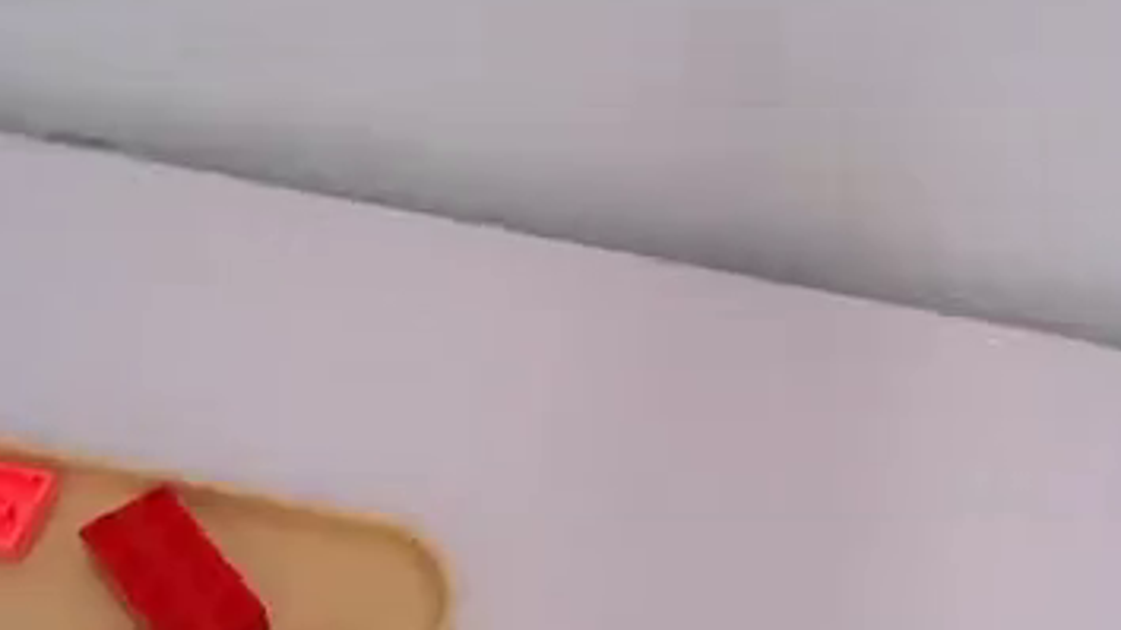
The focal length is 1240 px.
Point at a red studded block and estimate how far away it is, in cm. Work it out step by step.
Pixel: (194, 603)
Opposite edges: (130, 611), (221, 553)
Apparent span = sqrt((221 - 130)^2 + (611 - 553)^2) = 108 px
True span: about 3.2 cm
Depth = focal length * true span / apparent span = 1240 * 3.2 / 108 = 36.7 cm
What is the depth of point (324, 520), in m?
0.432
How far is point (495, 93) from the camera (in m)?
0.534
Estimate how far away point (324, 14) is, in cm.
51.8
